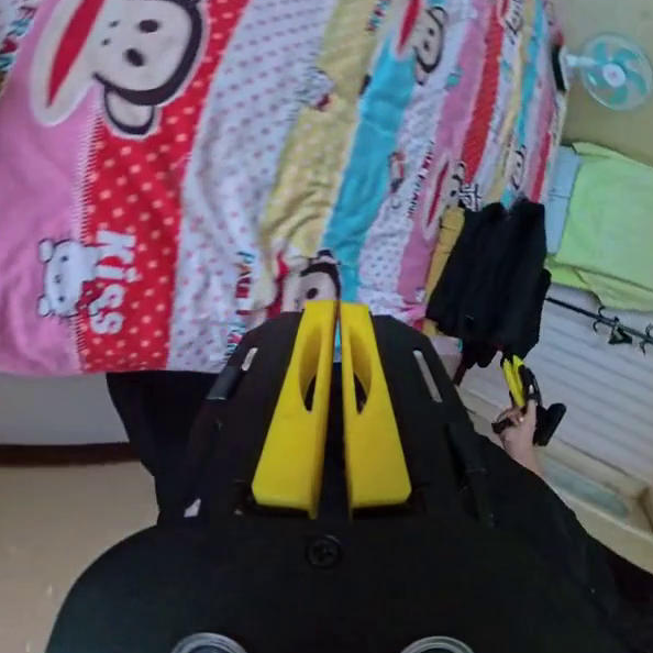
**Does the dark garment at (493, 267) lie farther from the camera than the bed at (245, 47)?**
yes

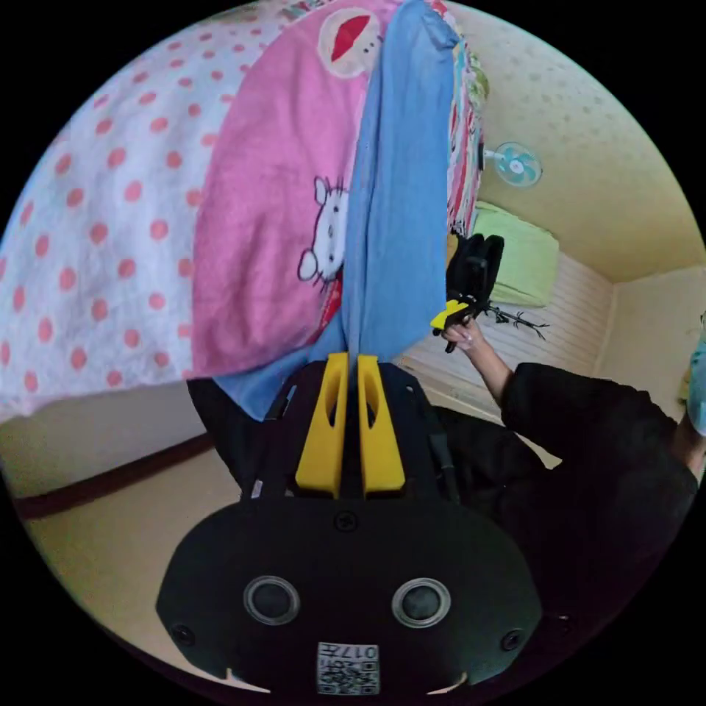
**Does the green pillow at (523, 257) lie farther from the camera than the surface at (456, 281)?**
yes

